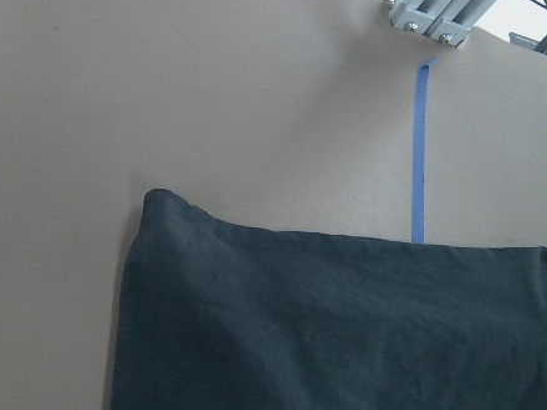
[INFO] pixel 95,216 depth (from camera): 35.6 cm.
[INFO] pixel 290,216 depth value: 39.8 cm.
[INFO] measured depth of pixel 301,129: 42.7 cm.
[INFO] d(pixel 351,0, pixel 445,319): 27.0 cm.
[INFO] pixel 445,319-pixel 543,129 closer to camera: Pixel 445,319.
[INFO] pixel 95,216 to pixel 543,129 dist: 37.8 cm.
